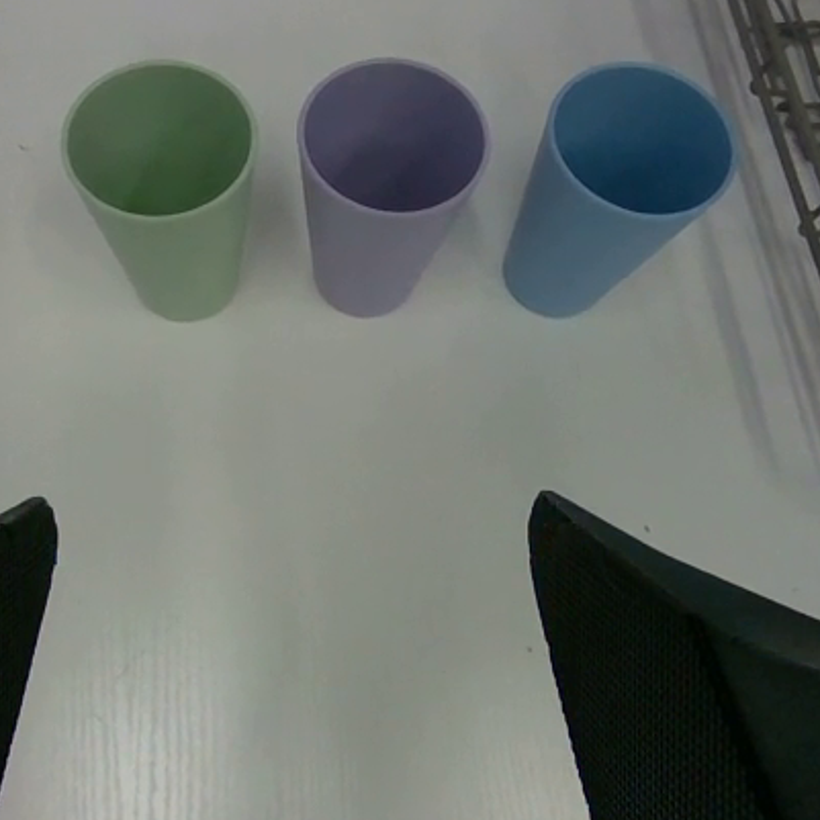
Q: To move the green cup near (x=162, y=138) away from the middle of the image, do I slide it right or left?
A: left
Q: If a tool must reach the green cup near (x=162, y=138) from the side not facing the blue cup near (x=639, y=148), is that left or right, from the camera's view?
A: left
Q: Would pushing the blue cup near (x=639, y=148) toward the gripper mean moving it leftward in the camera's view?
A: yes
